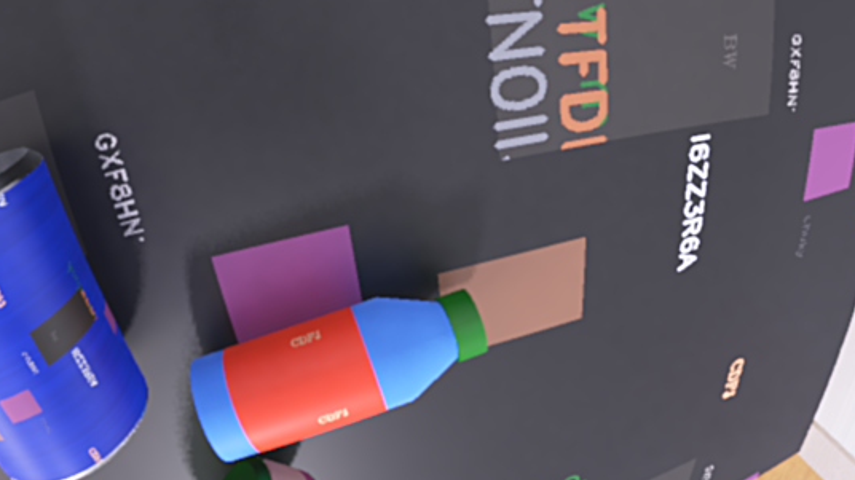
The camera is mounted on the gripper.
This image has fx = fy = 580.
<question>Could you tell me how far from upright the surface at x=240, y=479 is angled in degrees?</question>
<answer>0 deg</answer>
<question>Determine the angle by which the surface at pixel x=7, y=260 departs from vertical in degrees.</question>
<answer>45 deg</answer>
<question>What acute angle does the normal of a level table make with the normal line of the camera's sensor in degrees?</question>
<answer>31 deg</answer>
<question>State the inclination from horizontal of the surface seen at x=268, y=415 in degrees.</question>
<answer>16 deg</answer>
